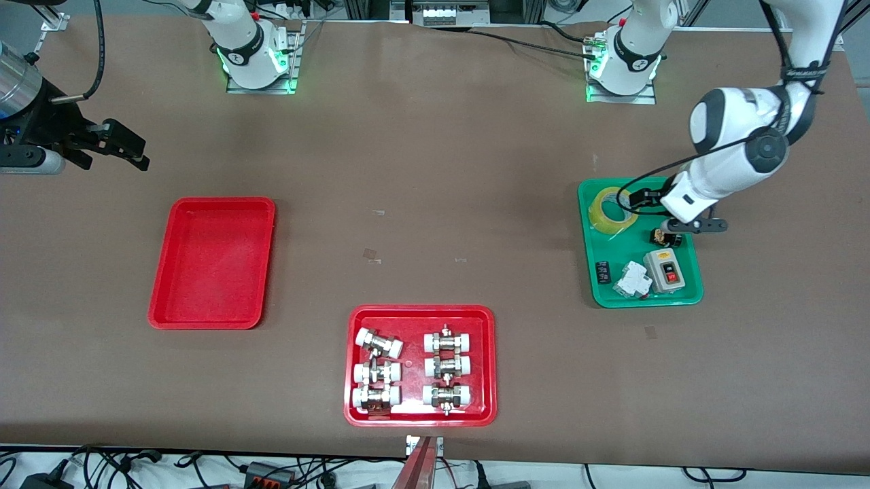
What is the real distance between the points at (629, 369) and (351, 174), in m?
0.837
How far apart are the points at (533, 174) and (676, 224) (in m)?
0.425
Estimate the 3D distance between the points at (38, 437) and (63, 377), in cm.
13.0
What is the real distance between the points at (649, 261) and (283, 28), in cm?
122.3
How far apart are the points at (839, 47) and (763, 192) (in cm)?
61.0
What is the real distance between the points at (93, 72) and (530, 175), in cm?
129.0
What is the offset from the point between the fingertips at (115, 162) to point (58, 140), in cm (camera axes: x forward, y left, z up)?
-12.2, -1.6, 0.6
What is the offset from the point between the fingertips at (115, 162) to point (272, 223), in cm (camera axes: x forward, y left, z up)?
43.9, -8.1, -7.4
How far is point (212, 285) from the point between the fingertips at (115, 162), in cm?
46.0
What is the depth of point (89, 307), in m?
1.073
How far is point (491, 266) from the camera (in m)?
1.101
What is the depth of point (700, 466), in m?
0.959
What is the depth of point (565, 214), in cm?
114.6
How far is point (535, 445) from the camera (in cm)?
96.7
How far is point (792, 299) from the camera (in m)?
1.070
